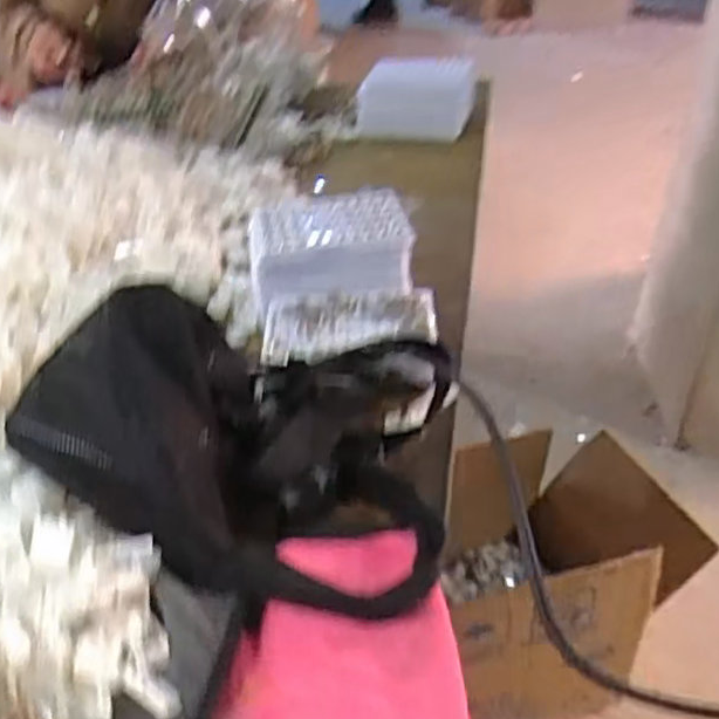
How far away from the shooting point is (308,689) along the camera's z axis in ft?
1.28

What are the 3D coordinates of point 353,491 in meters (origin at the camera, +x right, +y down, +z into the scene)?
(-0.004, 0.082, 0.508)

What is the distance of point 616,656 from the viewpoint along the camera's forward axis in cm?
111.4

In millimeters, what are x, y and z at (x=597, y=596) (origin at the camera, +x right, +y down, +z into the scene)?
(294, 296, 1043)

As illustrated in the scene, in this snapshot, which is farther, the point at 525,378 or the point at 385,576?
the point at 525,378

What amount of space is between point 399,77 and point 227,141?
28.1cm

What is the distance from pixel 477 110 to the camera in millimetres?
1280

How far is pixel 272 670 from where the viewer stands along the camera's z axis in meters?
0.40

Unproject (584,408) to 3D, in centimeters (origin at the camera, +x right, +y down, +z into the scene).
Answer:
(52.2, 12.0, 201.5)

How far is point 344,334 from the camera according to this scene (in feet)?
2.14

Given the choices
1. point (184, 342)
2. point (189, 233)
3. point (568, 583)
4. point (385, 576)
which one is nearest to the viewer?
point (385, 576)

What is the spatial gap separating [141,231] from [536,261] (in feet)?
6.59

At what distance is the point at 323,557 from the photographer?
1.494 feet

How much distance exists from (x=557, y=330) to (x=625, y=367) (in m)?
0.18

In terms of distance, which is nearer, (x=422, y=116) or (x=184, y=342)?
(x=184, y=342)

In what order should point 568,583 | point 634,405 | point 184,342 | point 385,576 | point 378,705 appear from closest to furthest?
point 378,705
point 385,576
point 184,342
point 568,583
point 634,405

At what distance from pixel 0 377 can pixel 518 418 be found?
1498mm

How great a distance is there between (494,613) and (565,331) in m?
1.26

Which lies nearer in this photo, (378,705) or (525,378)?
(378,705)

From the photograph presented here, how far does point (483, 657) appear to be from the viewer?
1004mm

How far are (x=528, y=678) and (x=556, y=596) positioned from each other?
107 millimetres

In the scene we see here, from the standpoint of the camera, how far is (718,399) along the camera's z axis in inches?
66.60

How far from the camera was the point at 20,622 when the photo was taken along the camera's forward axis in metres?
0.38
